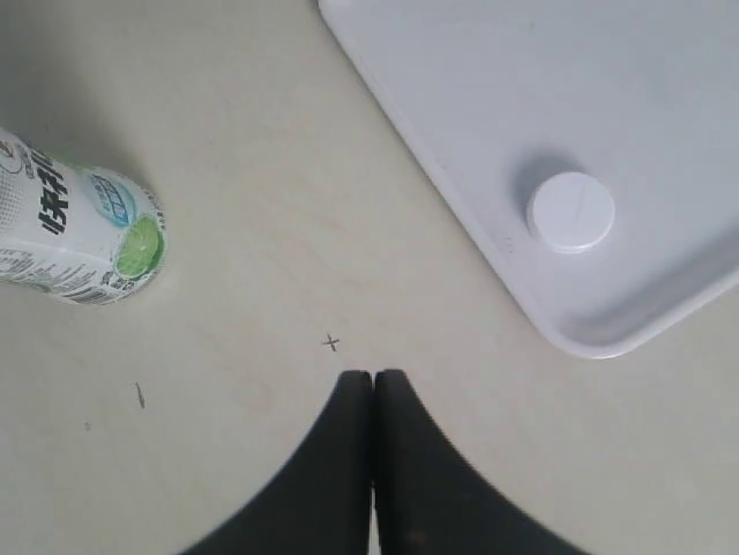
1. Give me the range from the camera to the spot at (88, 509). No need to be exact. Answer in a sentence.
The depth of the spot at (88, 509) is 298 millimeters.
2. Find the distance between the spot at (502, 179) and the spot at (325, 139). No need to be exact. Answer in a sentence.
The straight-line distance between the spot at (502, 179) and the spot at (325, 139) is 98 millimeters.
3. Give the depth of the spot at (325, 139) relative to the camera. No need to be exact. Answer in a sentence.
The spot at (325, 139) is at a depth of 312 millimeters.
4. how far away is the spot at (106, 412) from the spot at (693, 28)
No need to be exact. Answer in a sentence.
The vector from the spot at (693, 28) to the spot at (106, 412) has a length of 363 millimeters.
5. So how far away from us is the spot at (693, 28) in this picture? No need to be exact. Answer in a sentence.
The estimated depth of the spot at (693, 28) from the camera is 291 millimeters.
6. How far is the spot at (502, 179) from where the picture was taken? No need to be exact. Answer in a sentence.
The camera's distance to the spot at (502, 179) comes out to 294 millimeters.
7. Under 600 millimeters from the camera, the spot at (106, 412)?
yep
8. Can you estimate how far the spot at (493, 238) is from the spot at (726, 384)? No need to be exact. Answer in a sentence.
The 3D distance between the spot at (726, 384) and the spot at (493, 238) comes to 126 millimeters.
